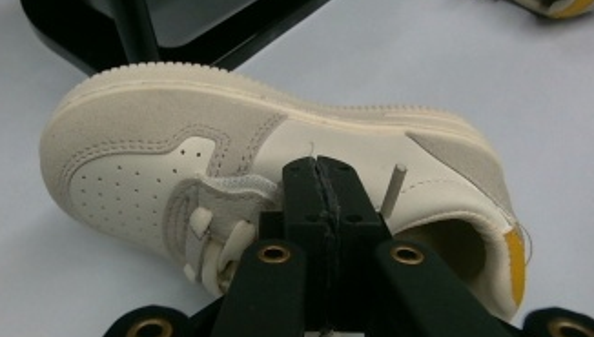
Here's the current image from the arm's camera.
Comparing the spot at pixel (126, 259) with the spot at pixel (467, 175), the object at greater depth is the spot at pixel (126, 259).
Judging by eye, the spot at pixel (553, 75) is 0.252 meters from the camera.
In terms of distance to the camera, between the spot at pixel (135, 132) and the spot at pixel (17, 214) the larger belongs to the spot at pixel (17, 214).
The distance of the spot at pixel (135, 132) from the spot at pixel (17, 214) is about 0.120 meters.
The image puts the spot at pixel (179, 179) at a depth of 0.112 meters.
The distance from the spot at pixel (336, 153) to the spot at pixel (179, 179) is 0.046 meters.
